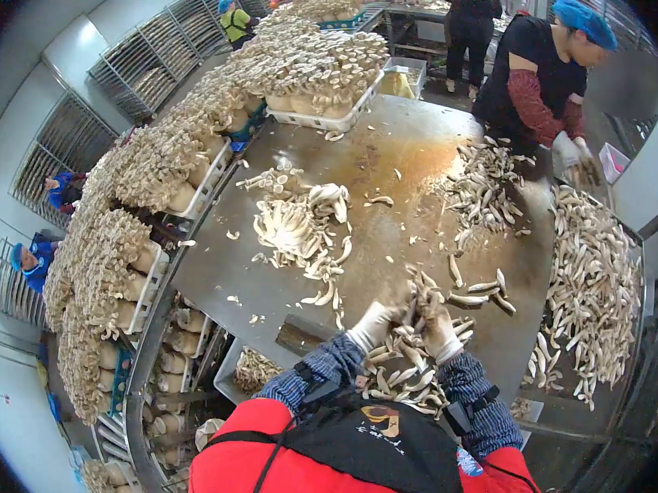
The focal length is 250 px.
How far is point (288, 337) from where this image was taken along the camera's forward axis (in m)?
0.700

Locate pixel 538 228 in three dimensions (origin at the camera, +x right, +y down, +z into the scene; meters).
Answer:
(0.675, -0.058, 0.599)

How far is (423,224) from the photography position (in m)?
0.738

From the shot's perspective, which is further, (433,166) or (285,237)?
(433,166)

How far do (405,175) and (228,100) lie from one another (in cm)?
81.0

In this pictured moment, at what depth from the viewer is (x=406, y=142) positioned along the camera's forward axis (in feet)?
2.787

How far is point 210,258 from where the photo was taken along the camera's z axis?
2.835 ft

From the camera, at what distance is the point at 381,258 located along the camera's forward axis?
731 millimetres

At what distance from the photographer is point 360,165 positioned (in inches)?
33.79

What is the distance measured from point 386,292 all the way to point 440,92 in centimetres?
232.4

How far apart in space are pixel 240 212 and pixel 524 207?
3.378 ft

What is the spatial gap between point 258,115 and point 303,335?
3.306ft

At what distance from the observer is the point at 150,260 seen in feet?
2.797

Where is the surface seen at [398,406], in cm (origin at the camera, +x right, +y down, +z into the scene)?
(18.9, 43.4, 56.3)

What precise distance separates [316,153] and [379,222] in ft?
1.283

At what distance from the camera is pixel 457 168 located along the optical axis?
2.541ft

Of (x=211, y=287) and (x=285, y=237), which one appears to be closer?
(x=285, y=237)

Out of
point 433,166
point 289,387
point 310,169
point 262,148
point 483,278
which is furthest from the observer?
point 262,148

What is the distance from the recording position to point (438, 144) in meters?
0.823

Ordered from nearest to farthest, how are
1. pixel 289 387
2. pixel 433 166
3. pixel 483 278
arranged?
pixel 289 387
pixel 483 278
pixel 433 166

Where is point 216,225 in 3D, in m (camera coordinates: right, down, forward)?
(-0.444, -0.081, 0.923)

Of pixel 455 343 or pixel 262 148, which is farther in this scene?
pixel 262 148

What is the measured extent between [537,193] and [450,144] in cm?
38.2
